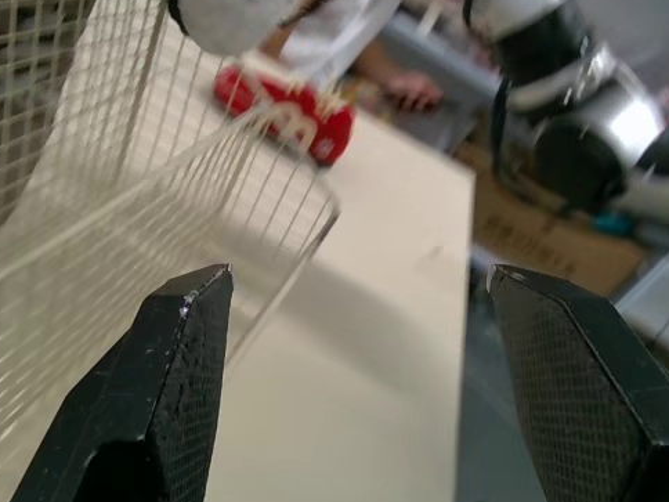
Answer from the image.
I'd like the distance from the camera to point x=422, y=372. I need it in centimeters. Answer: about 42.1 cm
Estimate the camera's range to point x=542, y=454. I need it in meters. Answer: about 0.082 m
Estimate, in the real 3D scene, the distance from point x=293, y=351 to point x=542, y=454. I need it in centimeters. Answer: about 29.7 cm
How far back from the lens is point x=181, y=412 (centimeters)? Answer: about 6.8 cm
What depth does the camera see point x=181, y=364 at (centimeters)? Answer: about 6.9 cm
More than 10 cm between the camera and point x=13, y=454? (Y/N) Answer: Y
